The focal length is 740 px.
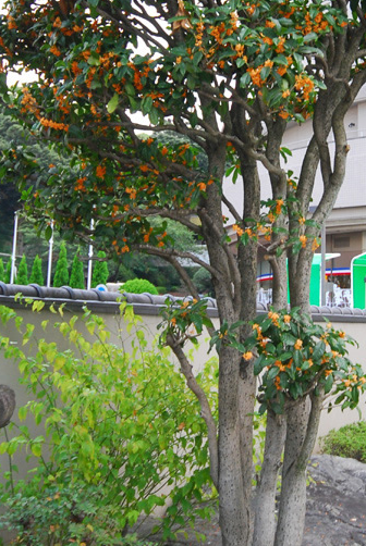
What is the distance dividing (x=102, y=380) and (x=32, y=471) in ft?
3.06

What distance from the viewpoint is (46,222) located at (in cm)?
480

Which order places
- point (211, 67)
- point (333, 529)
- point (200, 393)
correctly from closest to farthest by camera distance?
point (211, 67) < point (200, 393) < point (333, 529)

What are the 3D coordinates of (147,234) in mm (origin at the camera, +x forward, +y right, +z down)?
(4620, -214, -243)

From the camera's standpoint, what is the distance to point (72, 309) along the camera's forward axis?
5.33 metres

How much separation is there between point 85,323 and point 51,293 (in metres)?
0.32

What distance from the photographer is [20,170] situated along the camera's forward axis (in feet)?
15.1

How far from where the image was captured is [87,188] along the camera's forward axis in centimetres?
437

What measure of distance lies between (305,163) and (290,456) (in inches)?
63.7

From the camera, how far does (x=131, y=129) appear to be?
4.06 meters

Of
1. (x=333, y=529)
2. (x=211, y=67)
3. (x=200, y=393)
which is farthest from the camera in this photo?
(x=333, y=529)

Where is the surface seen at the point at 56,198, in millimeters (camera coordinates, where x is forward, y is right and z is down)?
(4525, -753, -452)

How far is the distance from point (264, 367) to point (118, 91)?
1470mm

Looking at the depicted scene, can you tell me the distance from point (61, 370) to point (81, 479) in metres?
0.65

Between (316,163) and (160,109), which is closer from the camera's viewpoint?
(160,109)

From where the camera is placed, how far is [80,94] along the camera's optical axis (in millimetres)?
3629

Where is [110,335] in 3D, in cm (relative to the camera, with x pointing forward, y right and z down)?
(552, -52, 45)

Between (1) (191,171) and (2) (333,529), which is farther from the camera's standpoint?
(2) (333,529)

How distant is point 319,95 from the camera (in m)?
4.09

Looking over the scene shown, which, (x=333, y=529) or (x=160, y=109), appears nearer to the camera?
(x=160, y=109)

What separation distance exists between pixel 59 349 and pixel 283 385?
7.55ft

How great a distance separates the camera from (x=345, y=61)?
13.1 ft

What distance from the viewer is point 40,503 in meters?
3.94
